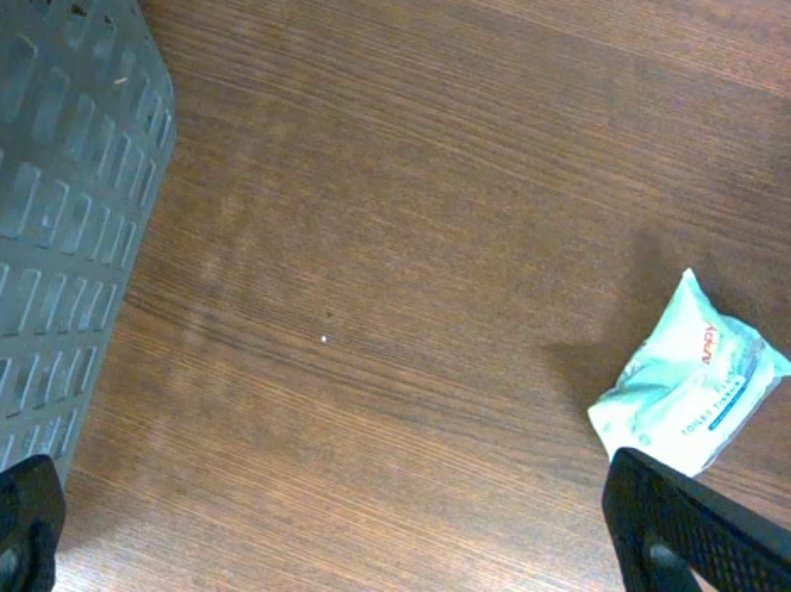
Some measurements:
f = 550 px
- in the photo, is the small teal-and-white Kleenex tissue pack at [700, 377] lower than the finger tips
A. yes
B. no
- B
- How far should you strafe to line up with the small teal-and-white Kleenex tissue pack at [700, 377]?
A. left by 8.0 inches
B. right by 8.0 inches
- B
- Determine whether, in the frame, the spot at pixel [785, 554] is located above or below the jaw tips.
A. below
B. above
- A
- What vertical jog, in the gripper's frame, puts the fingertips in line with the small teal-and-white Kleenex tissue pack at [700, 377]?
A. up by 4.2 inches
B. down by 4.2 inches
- B
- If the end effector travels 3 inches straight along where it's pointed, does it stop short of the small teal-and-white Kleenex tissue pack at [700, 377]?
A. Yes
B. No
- A
